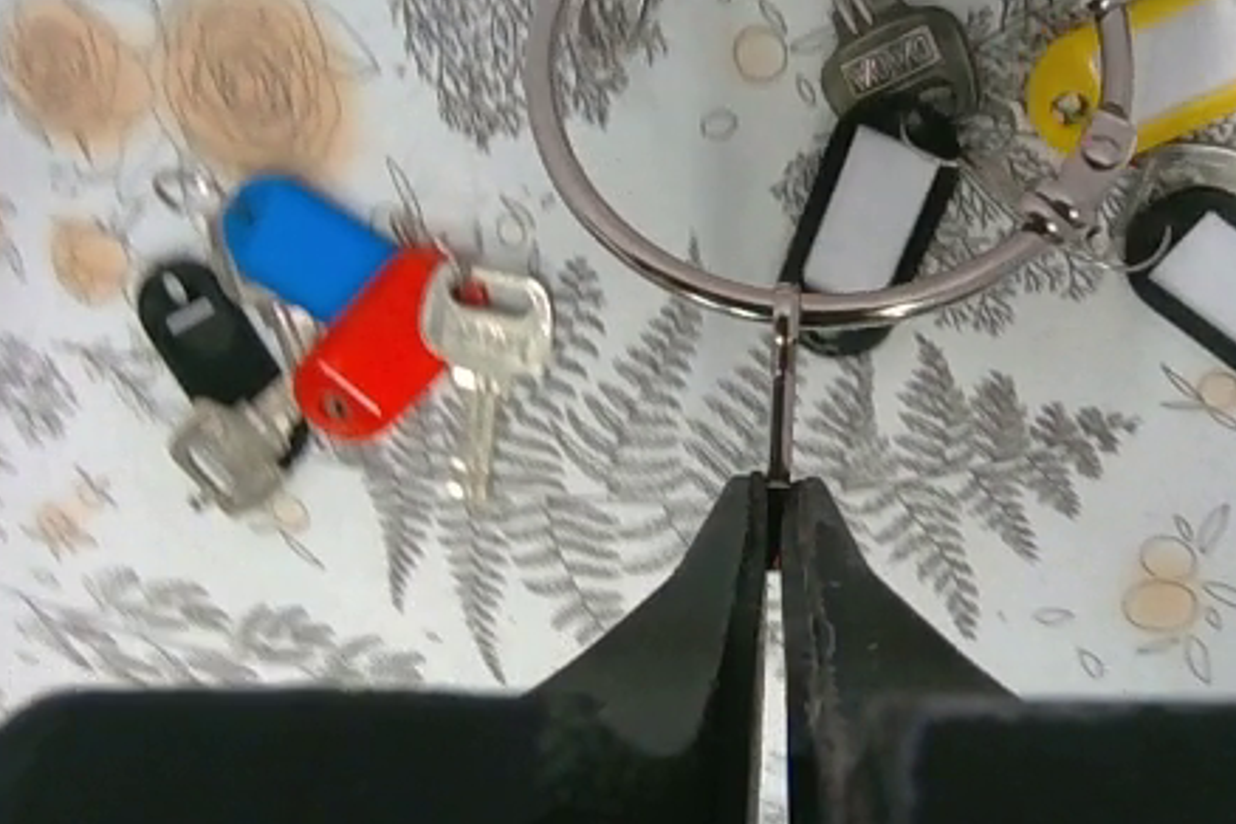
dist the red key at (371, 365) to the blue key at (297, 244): 3 cm
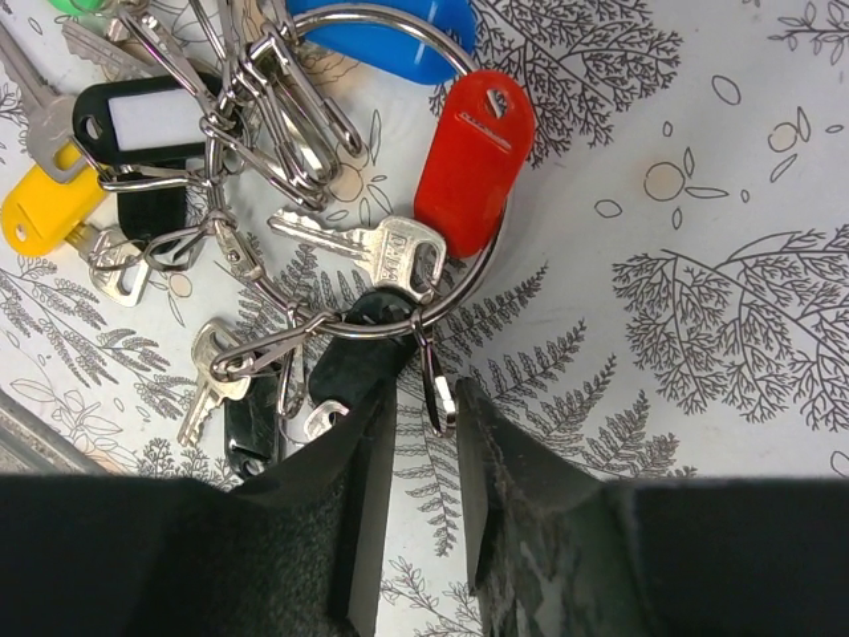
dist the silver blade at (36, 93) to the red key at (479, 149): 14 cm
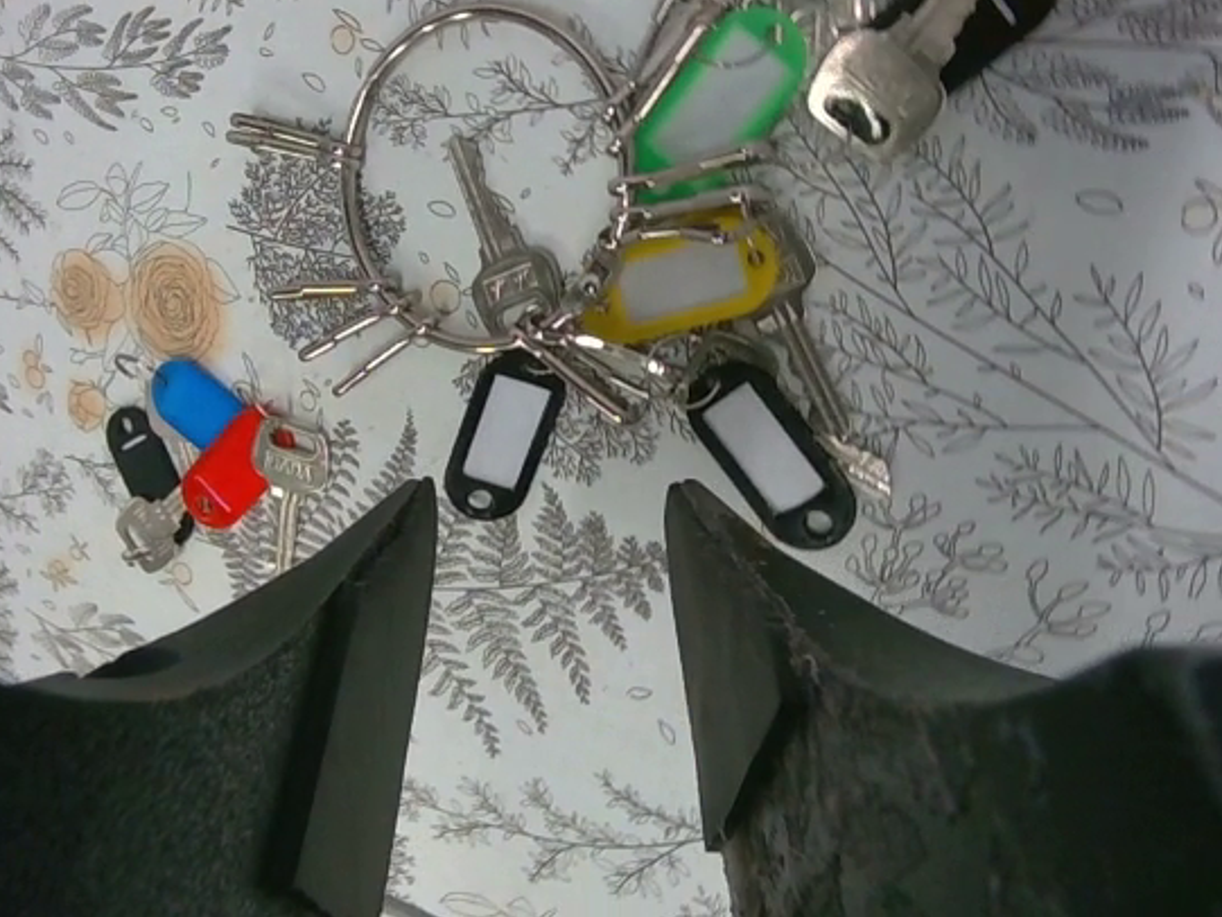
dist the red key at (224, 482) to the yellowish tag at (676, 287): 15 cm
